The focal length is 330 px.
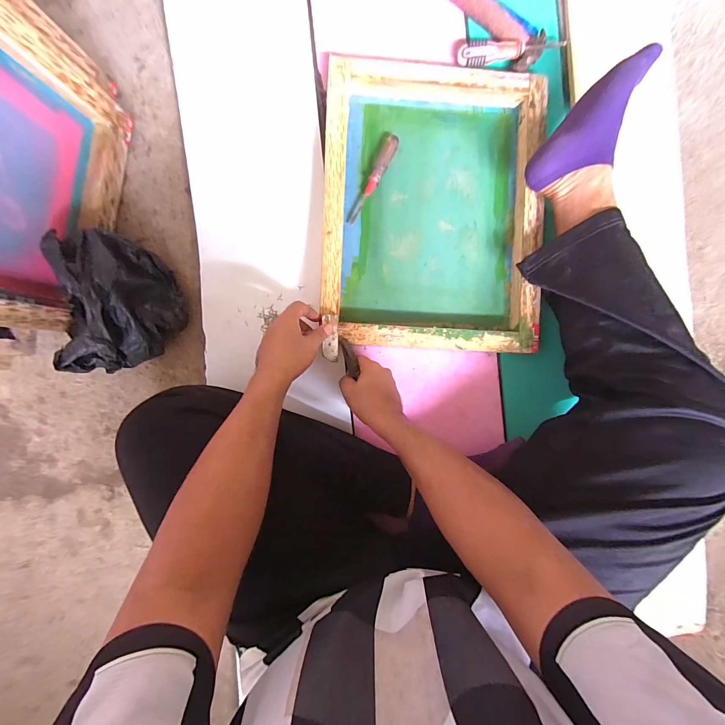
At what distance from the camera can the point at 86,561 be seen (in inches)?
21.96

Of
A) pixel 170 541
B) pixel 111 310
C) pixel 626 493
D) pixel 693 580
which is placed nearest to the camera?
pixel 170 541

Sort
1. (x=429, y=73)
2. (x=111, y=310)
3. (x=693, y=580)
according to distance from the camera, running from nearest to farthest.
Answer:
1. (x=111, y=310)
2. (x=429, y=73)
3. (x=693, y=580)

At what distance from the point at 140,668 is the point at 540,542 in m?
0.34

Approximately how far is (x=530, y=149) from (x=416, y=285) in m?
0.29

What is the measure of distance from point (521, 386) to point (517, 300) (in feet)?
0.50

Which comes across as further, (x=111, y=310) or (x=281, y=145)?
(x=281, y=145)

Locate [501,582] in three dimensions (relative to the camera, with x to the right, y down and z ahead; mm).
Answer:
(134, 212, 315)

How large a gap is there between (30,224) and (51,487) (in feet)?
1.38

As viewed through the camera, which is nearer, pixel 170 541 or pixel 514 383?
pixel 170 541

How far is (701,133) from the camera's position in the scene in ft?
1.99

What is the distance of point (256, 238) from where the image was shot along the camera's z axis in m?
0.57

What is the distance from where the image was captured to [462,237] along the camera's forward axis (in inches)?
22.97

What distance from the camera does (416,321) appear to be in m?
0.58

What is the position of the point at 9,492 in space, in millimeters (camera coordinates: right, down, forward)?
(-587, 216, 544)

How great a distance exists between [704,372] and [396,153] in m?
0.54

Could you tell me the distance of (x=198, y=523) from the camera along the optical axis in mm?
316

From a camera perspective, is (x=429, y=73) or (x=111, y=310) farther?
(x=429, y=73)

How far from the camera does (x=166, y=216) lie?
565mm

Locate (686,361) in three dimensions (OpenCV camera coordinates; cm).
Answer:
(39.2, -0.1, 39.5)

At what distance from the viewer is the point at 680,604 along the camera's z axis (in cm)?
59.3

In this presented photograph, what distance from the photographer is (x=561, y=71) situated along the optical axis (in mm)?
569

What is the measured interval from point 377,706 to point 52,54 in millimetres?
806
